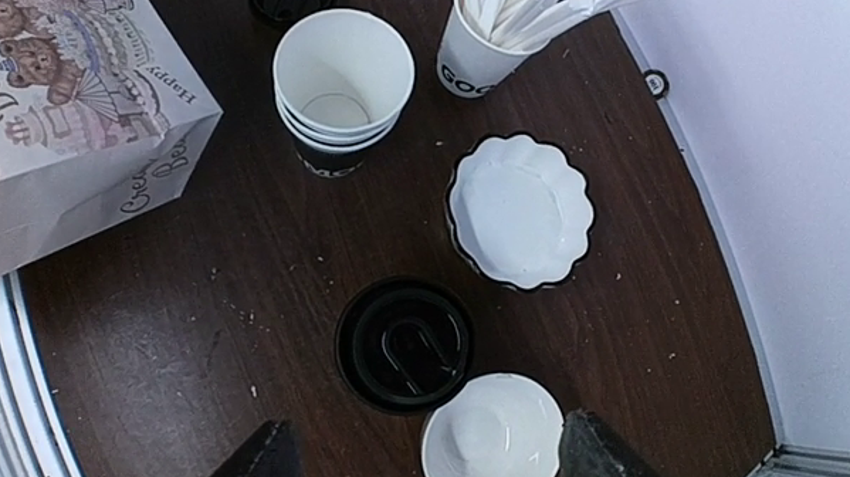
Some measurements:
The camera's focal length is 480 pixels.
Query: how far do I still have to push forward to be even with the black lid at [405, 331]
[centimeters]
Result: Something like 15.6 cm.
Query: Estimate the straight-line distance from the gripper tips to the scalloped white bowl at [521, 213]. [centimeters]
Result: About 35.9 cm straight-line.
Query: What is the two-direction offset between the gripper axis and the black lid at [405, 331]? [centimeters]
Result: It's 1.3 cm left and 10.3 cm down in the gripper's frame.
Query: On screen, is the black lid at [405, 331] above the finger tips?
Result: Yes.
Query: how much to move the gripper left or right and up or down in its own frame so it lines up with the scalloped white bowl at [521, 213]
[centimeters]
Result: Shift 8.8 cm right and 11.3 cm down.
